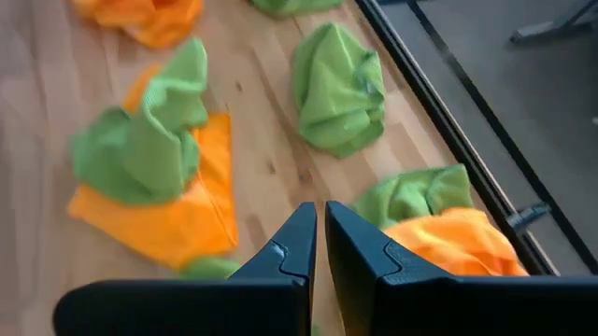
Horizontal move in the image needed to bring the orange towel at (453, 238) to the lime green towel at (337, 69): left.
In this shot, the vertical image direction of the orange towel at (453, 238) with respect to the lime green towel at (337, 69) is down.
